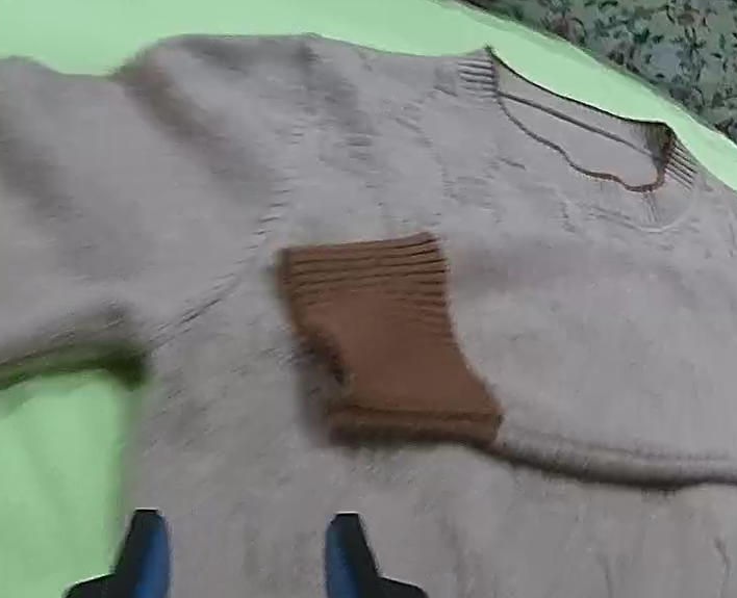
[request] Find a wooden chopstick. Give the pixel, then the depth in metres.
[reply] wooden chopstick not found
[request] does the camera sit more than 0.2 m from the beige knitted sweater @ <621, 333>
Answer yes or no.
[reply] yes
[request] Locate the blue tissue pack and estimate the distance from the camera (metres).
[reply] not found
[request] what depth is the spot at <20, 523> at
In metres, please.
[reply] 0.147 m
